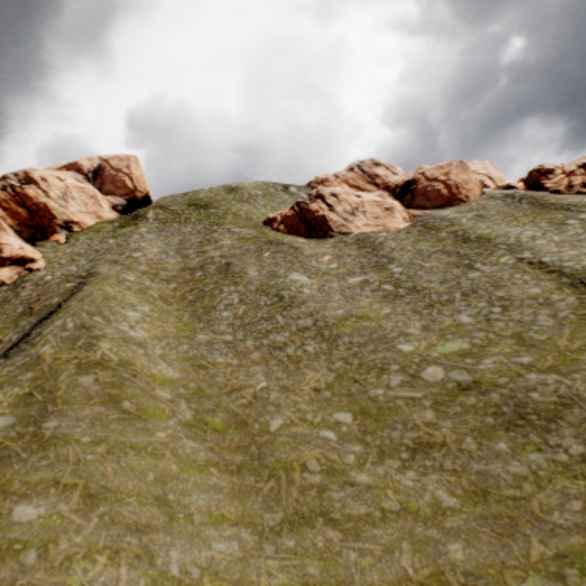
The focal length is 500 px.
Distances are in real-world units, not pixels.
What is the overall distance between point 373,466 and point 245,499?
18.7 ft

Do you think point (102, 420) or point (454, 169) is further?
point (454, 169)

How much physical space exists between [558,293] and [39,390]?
102 ft

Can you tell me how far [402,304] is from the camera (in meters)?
36.8

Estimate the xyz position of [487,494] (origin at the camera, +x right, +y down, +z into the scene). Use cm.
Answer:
(731, 753, 2029)

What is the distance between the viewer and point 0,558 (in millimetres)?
16998

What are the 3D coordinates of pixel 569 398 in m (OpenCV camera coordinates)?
(12.33, 4.56, 23.65)

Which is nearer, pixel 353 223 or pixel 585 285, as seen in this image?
pixel 585 285

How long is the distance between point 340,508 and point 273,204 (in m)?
56.9

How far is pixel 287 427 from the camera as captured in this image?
26064 mm

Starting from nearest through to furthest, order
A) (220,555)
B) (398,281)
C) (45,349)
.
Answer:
1. (220,555)
2. (45,349)
3. (398,281)

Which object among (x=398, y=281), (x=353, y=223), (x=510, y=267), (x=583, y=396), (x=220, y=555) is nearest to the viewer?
(x=220, y=555)

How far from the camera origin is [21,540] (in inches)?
700

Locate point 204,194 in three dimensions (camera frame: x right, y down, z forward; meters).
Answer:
(-13.96, -15.79, 76.70)

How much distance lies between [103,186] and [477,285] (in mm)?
58362

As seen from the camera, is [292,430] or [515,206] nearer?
[292,430]

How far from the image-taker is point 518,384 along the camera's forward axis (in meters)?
25.5

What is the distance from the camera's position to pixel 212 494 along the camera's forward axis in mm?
21560

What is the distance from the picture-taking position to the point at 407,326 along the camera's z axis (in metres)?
33.4

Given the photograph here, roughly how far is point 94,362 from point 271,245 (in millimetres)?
26891

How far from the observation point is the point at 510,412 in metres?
24.0

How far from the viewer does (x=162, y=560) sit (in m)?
17.6

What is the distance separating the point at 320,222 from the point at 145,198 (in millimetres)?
33084
